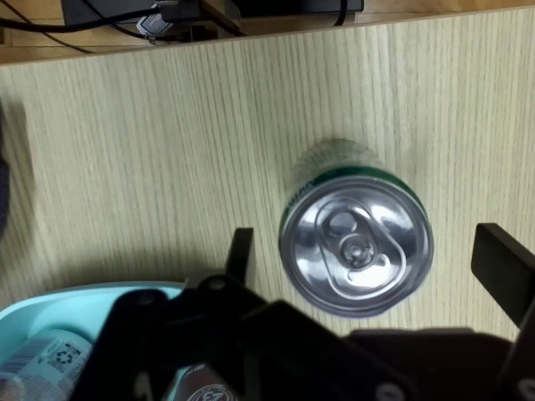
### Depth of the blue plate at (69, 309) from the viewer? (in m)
0.275m

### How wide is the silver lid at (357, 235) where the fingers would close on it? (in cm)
5.5cm

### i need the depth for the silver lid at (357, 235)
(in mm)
150mm

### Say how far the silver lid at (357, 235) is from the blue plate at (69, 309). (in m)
0.221m

